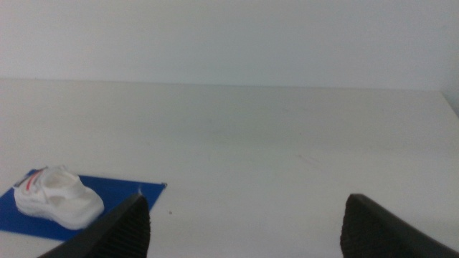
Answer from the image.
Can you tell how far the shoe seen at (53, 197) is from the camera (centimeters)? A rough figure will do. around 35 centimeters
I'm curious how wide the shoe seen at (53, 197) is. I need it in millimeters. around 52 millimeters
